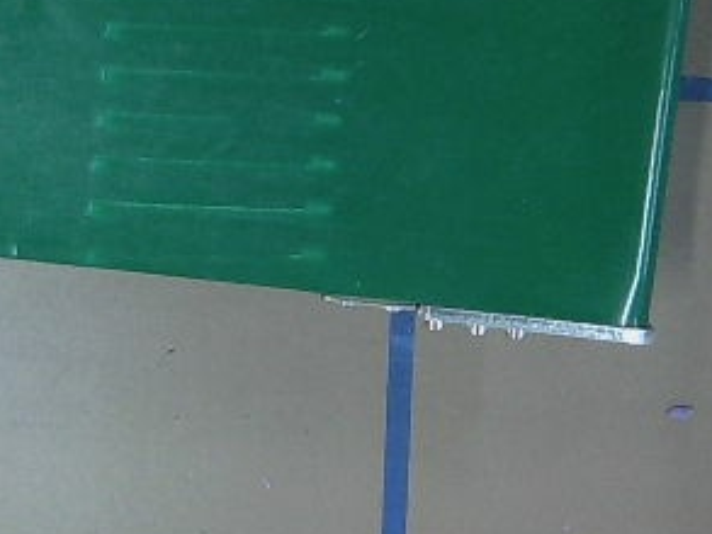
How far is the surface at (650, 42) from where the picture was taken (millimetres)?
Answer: 379 mm
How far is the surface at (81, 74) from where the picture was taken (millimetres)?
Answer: 370 mm
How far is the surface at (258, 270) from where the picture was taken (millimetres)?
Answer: 383 mm
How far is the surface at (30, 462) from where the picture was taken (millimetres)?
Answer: 454 mm
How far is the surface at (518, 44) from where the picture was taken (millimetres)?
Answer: 377 mm
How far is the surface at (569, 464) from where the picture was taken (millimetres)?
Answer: 469 mm
